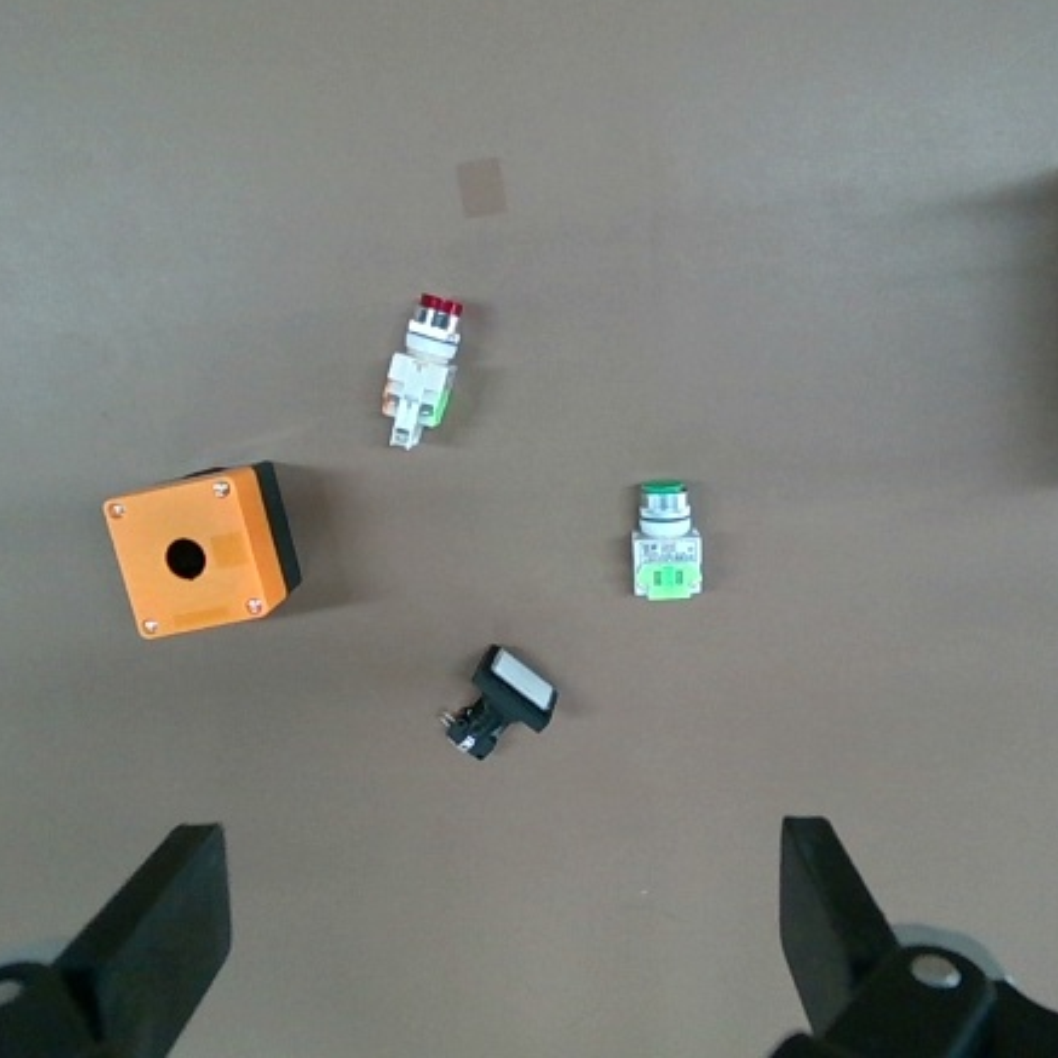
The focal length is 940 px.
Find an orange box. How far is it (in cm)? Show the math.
Pixel: (204, 543)
Edges: (122, 574), (288, 530)
Size in the image = sqrt((288 - 122)^2 + (574 - 530)^2) = 172 px
Physical size: about 8.8 cm
Distance = focal length * physical size / size in the image = 940 * 8.8 / 172 = 48.1 cm
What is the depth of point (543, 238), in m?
0.52
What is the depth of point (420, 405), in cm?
50.6
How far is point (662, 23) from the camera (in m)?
0.50
